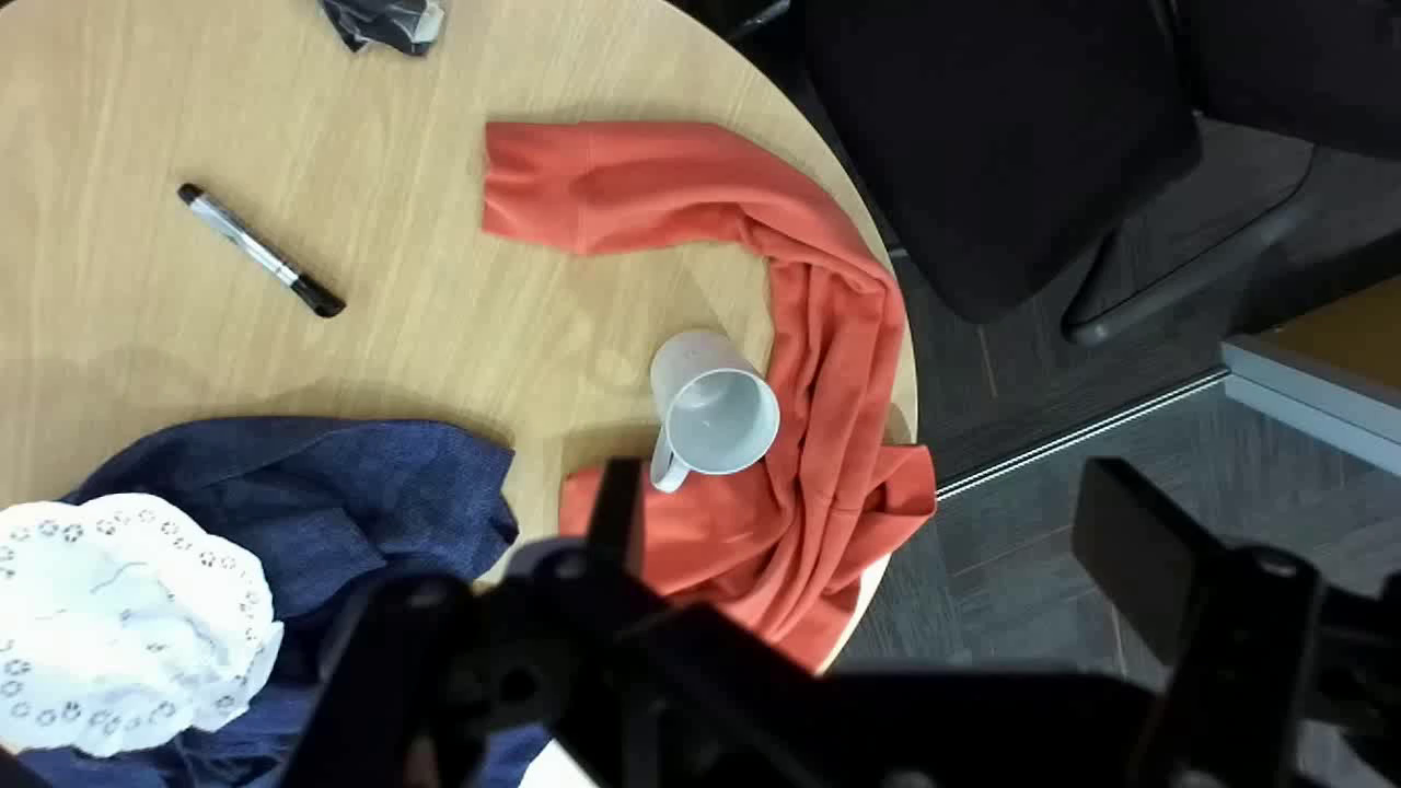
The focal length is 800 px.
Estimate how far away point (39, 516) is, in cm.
61.4
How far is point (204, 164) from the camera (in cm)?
60.7
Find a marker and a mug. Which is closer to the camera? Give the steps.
Marker: at (264, 252), depth: about 61.6 cm
Mug: at (715, 408), depth: about 69.6 cm
Comparison: 61.6 < 69.6
Answer: marker
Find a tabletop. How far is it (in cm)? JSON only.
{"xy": [438, 306], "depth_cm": 68.1}
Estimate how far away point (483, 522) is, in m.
0.744
